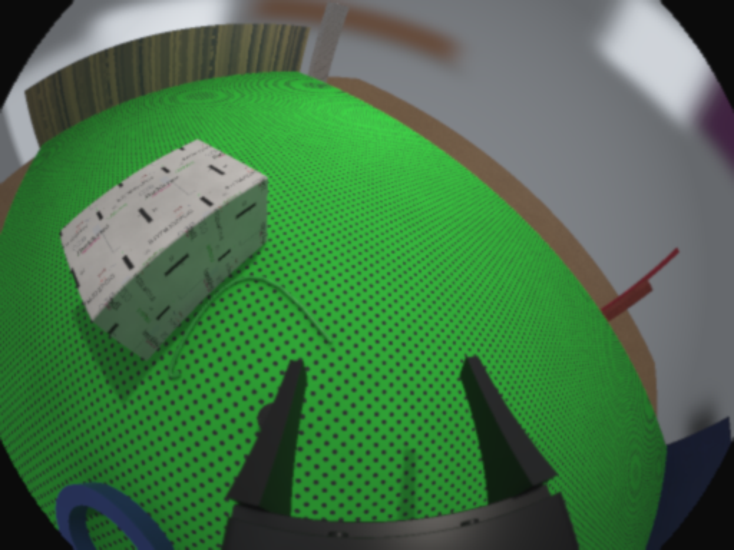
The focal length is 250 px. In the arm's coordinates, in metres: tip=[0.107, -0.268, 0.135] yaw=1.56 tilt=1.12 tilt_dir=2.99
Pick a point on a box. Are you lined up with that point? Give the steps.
Box: at (165, 242)
Going straight down, the gripper lands at: (350, 391)
Gap right in the image ~ -0.131 m
Gap up in the image ~ 0.051 m
Image right, in the arm's axes = (cos(yaw), sin(yaw)) = (cos(1.56), sin(1.56)) = (0.011, 1.000)
Image up, in the arm's axes = (-sin(yaw), cos(yaw)) = (-1.000, 0.011)
Move = gap right * image right + gap up * image up = -0.131 * (0.011, 1.000) + 0.051 * (-1.000, 0.011) = (-0.052, -0.130) m
Target = tip + move = (0.107, -0.268) + (-0.052, -0.130) = (0.055, -0.398) m
Length of the move = sqrt((-0.052)**2 + (-0.130)**2) = 0.140 m
Lined up (within 0.02 m)? 0.140 >= 0.02, so no
